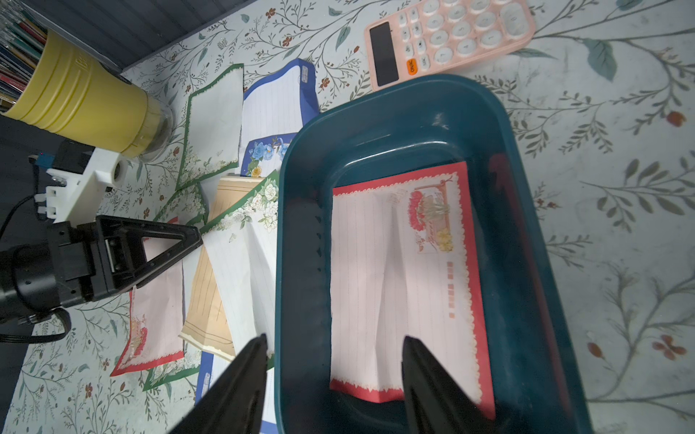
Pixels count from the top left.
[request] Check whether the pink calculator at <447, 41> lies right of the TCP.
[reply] yes
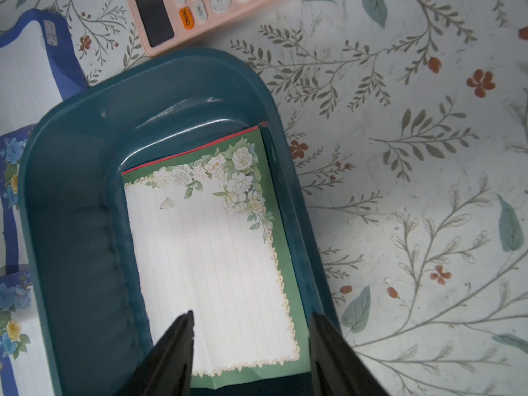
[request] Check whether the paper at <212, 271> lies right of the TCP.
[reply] no
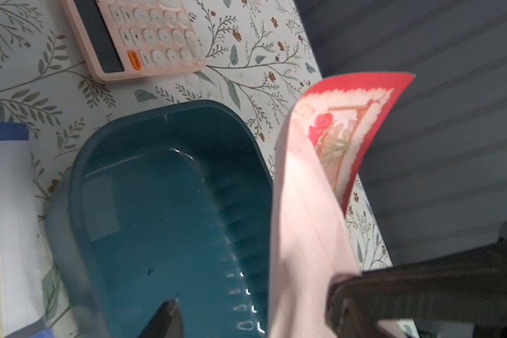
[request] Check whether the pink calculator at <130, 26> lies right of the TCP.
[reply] no
